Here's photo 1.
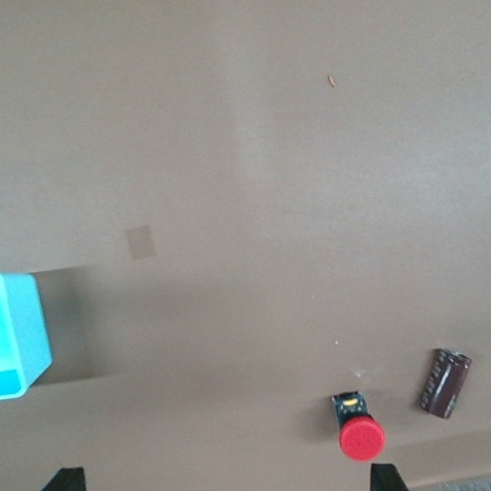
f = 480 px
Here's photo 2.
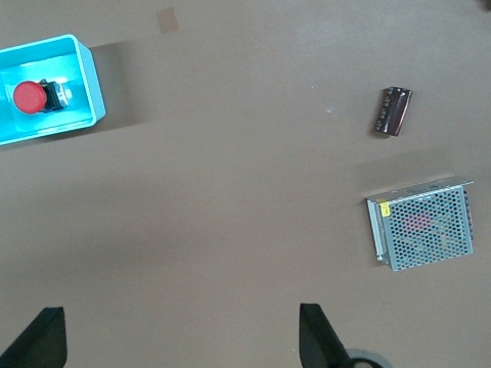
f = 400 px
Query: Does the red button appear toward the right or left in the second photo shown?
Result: left
